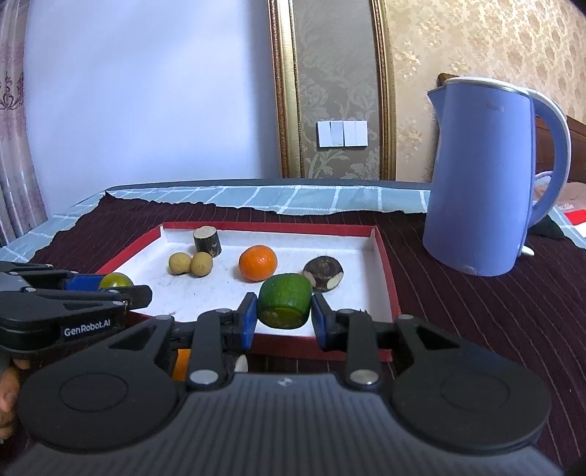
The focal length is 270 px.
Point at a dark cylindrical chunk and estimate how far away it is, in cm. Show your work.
Location: (206, 238)
Edge pixels: (195, 245), (219, 239)
Size in the image = sqrt((219 - 195)**2 + (245 - 239)**2) = 25 px
True size ~ 3.2 cm
Distance from the camera = focal length * true size / size in the image = 270 * 3.2 / 25 = 34.6 cm
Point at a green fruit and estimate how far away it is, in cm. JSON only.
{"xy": [284, 304], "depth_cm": 12.4}
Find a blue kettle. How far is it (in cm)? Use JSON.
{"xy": [481, 209], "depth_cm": 25.0}
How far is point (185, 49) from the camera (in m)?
0.811
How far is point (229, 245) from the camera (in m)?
0.381
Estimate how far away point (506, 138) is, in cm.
20.8
